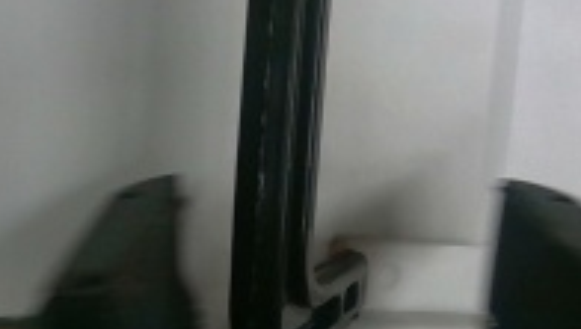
point (188,19) observed depth (m) = 0.111
measured distance point (10,81) to point (321,223) (m) = 0.059
point (446,238) depth (m) = 0.121
